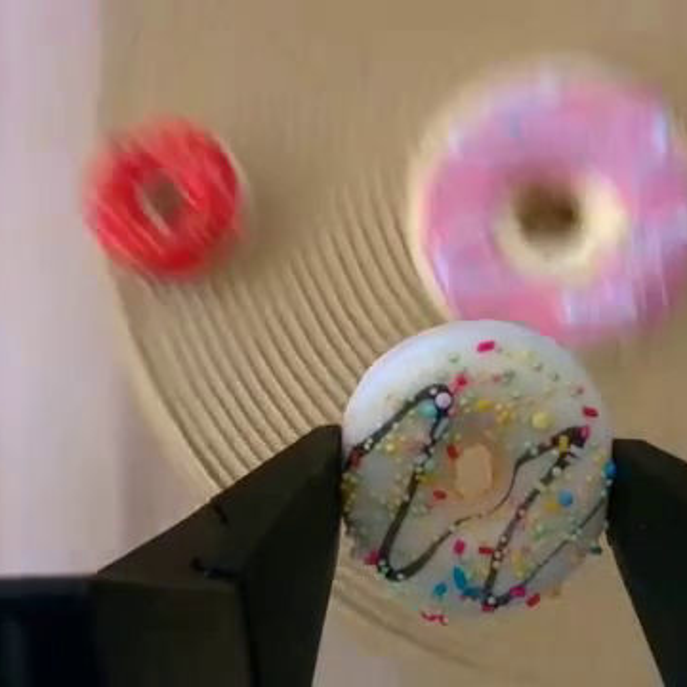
Quick one: depth of the pink iced donut at column 552, row 180? Roughly is fine.
Answer: 171 mm, roughly.
how wide the tiny cream donut at column 476, row 426 is? Roughly is fine.
Answer: I'd put it at 42 mm.
How far away from the viewer does the tiny cream donut at column 476, row 426 sit? Roughly is fine.
Answer: Close to 94 mm.
